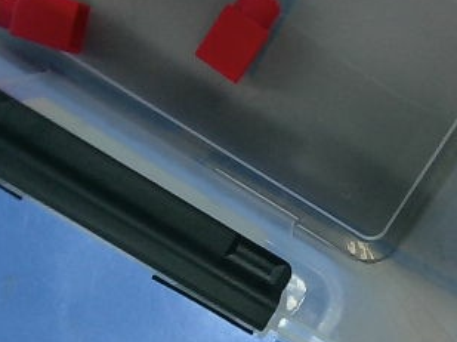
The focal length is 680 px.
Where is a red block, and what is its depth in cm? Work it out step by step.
Location: (240, 31)
Edge pixels: (219, 16), (264, 45)
Size in the image = sqrt((264 - 219)**2 + (45 - 16)**2) = 54 px
True size ~ 3.2 cm
Depth = focal length * true size / size in the image = 680 * 3.2 / 54 = 40.3 cm
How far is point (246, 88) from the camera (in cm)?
45.4
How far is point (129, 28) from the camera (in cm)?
44.7
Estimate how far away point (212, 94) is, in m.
0.46
